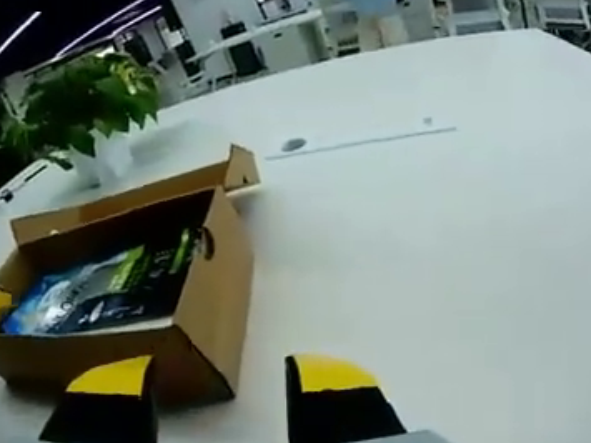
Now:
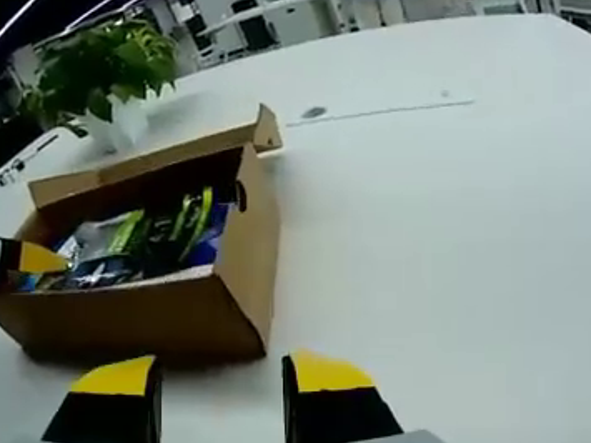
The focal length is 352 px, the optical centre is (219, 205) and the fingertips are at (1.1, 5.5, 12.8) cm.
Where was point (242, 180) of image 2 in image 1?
[209, 227]
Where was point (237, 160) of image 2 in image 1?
[207, 203]
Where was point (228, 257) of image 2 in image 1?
[190, 307]
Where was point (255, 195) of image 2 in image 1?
[223, 240]
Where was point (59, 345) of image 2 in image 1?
[40, 382]
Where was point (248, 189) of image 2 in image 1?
[216, 234]
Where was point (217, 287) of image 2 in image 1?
[179, 337]
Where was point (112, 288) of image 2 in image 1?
[83, 334]
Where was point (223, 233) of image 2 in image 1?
[186, 283]
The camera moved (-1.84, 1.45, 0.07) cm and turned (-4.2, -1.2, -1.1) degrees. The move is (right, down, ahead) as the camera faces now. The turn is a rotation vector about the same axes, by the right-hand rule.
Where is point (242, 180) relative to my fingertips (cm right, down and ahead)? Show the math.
Same point in image 1: (209, 227)
Lens distortion: small
Without the rotation = (209, 227) rotated by (4.2, 1.2, 1.1) degrees = (216, 201)
Parallax in x = 216 - 242 = -26 px
Pixels from centre = 216 - 219 = -3 px
Depth = (focal length * move right - pixels from centre * move ahead) / parallax = (352 * (-1.84) - (-3) * 0.07) / (-26) = (-647.68 - (-0.21)) / (-26) = -647.47 / (-26) = 24.9 cm
Right of the camera = (x - centre x) * depth / focal length = (242 - 219) * 24.9 / 352 = 1.6 cm
Down from the camera = (y - centre y) * depth / focal length = (180 - 205) * 24.9 / 352 = -1.8 cm
Offset = (right, down, depth) - fingertips = (1.6, -1.8, 24.9) - (1.1, 5.5, 12.8) = (0.5, -7.3, 12.1) cm
Between the fingers? no
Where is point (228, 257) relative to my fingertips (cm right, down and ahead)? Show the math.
Same point in image 1: (190, 307)
Lens distortion: small
Without the rotation = (190, 307) rotated by (4.2, 1.2, 1.1) degrees = (196, 279)
Parallax in x = 196 - 228 = -32 px
Pixels from centre = 196 - 219 = -23 px
Depth = (focal length * move right - pixels from centre * move ahead) / parallax = (352 * (-1.84) - (-23) * 0.07) / (-32) = (-647.68 - (-1.61)) / (-32) = -646.07 / (-32) = 20.2 cm
Right of the camera = (x - centre x) * depth / focal length = (228 - 219) * 20.2 / 352 = 0.5 cm
Down from the camera = (y - centre y) * depth / focal length = (257 - 205) * 20.2 / 352 = 3.0 cm
Offset = (right, down, depth) - fingertips = (0.5, 3.0, 20.2) - (1.1, 5.5, 12.8) = (-0.6, -2.5, 7.4) cm
Between the fingers? no
